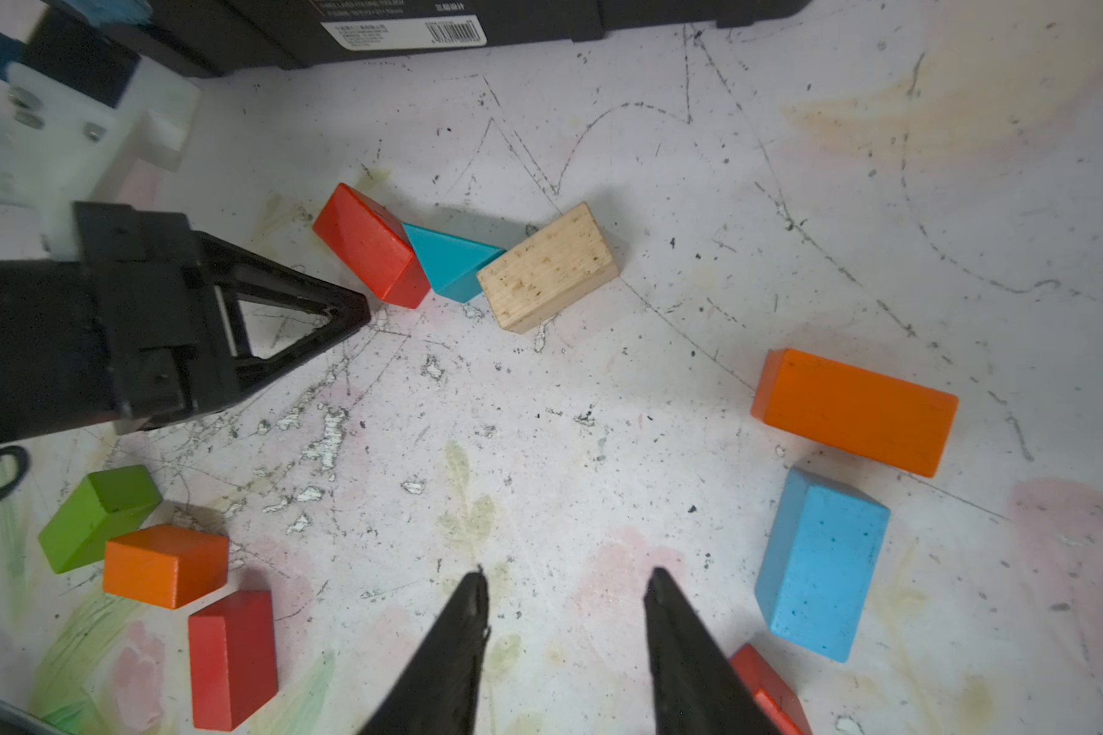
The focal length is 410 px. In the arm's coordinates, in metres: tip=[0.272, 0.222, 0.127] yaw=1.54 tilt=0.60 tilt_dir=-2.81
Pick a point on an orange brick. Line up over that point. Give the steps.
Orange brick: pixel (861, 411)
Spot straight below the gripper: (617, 493)
Gap right in the image ≈ 0.095 m
Gap up in the image ≈ 0.039 m
Image right, in the arm's axes = (cos(yaw), sin(yaw)) = (cos(1.54), sin(1.54)) = (0.031, 1.000)
Image up, in the arm's axes = (-sin(yaw), cos(yaw)) = (-1.000, 0.031)
Move = gap right × image right + gap up × image up = 0.095 × (0.031, 1.000) + 0.039 × (-1.000, 0.031) = (-0.036, 0.096) m
Target = tip + move = (0.272, 0.222) + (-0.036, 0.096) = (0.236, 0.318) m
Length of the move = √((-0.036)² + 0.096²) = 0.103 m
Lined up already (within 0.02 m)? 0.103 ≥ 0.02, so no
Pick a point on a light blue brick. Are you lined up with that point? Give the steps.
Light blue brick: pixel (829, 522)
Spot straight below the gripper: (617, 493)
Gap right in the image ≈ 0.084 m
Gap up in the image ≈ 0.000 m
Image right, in the arm's axes = (cos(yaw), sin(yaw)) = (cos(1.54), sin(1.54)) = (0.031, 1.000)
Image up, in the arm's axes = (-sin(yaw), cos(yaw)) = (-1.000, 0.031)
Move = gap right × image right + gap up × image up = 0.084 × (0.031, 1.000) + 0.000 × (-1.000, 0.031) = (0.003, 0.084) m
Target = tip + move = (0.272, 0.222) + (0.003, 0.084) = (0.275, 0.306) m
Length of the move = √(0.003² + 0.084²) = 0.084 m
Lined up (within 0.02 m)? 0.084 ≥ 0.02, so no
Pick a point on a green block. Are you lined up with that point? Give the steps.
Green block: pixel (114, 498)
Spot straight below the gripper: (617, 493)
Gap right in the image ≈ -0.312 m
Gap up in the image ≈ -0.016 m
Image right, in the arm's axes = (cos(yaw), sin(yaw)) = (cos(1.54), sin(1.54)) = (0.031, 1.000)
Image up, in the arm's axes = (-sin(yaw), cos(yaw)) = (-1.000, 0.031)
Move = gap right × image right + gap up × image up = -0.312 × (0.031, 1.000) + (-0.016) × (-1.000, 0.031) = (0.006, -0.312) m
Target = tip + move = (0.272, 0.222) + (0.006, -0.312) = (0.278, -0.090) m
Length of the move = √(0.006² + (-0.312)²) = 0.312 m
Lined up (within 0.02 m)? 0.312 ≥ 0.02, so no
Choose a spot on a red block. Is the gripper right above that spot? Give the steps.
Red block: pixel (232, 639)
Spot straight below the gripper: (617, 493)
Gap right in the image ≈ -0.213 m
Gap up in the image ≈ -0.082 m
Image right, in the arm's axes = (cos(yaw), sin(yaw)) = (cos(1.54), sin(1.54)) = (0.031, 1.000)
Image up, in the arm's axes = (-sin(yaw), cos(yaw)) = (-1.000, 0.031)
Move = gap right × image right + gap up × image up = -0.213 × (0.031, 1.000) + (-0.082) × (-1.000, 0.031) = (0.075, -0.216) m
Target = tip + move = (0.272, 0.222) + (0.075, -0.216) = (0.347, 0.006) m
Length of the move = √(0.075² + (-0.216)²) = 0.229 m
Lined up (within 0.02 m)? 0.229 ≥ 0.02, so no
